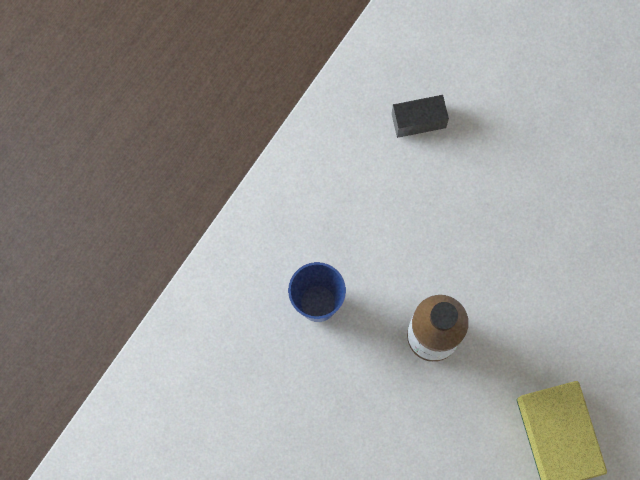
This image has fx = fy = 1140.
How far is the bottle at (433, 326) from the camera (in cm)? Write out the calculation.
Physical span ≈ 6.0 cm
Edge pixels: (413, 316), (461, 340)
Apparent span = √((461 − 413)² + (340 − 316)²) = 54 px
Distance = focal length × physical span / apparent span = 1140 × 6.0 / 54 = 126.7 cm
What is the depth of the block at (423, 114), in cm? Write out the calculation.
Physical span ≈ 6.7 cm
Edge pixels: (393, 121), (446, 110)
Apparent span = √((446 − 393)² + (121 − 110)²) = 54 px
Distance = focal length × physical span / apparent span = 1140 × 6.7 / 54 = 141.4 cm
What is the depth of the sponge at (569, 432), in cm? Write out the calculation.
Physical span ≈ 7.6 cm
Edge pixels: (530, 444), (592, 425)
Apparent span = √((592 − 530)² + (444 − 425)²) = 65 px
Distance = focal length × physical span / apparent span = 1140 × 7.6 / 65 = 133.3 cm
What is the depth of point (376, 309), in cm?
139.6
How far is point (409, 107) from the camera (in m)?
1.42
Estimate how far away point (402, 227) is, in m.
1.42
